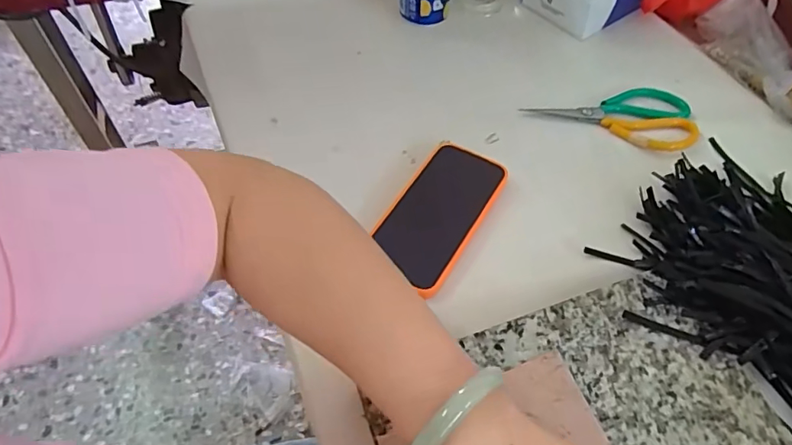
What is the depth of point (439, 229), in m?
0.48
